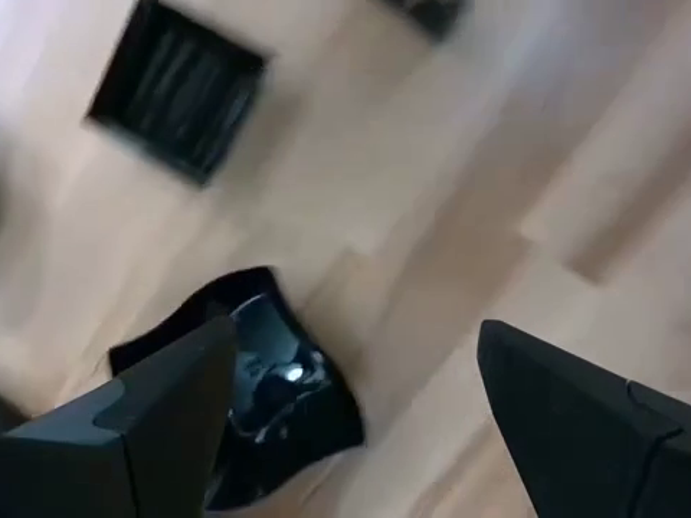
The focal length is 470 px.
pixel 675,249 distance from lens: 204mm
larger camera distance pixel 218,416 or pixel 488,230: pixel 488,230
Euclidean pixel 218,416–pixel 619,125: 195mm
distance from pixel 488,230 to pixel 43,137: 212mm
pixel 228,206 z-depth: 214mm
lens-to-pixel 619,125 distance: 198mm
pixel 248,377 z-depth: 196mm
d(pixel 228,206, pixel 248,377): 78mm
